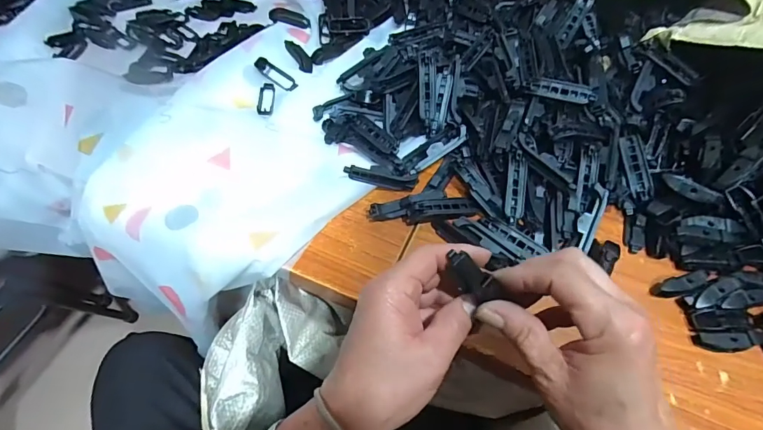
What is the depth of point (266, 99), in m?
0.492
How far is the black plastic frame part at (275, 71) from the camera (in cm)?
50.7
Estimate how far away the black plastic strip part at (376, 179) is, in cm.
43.1
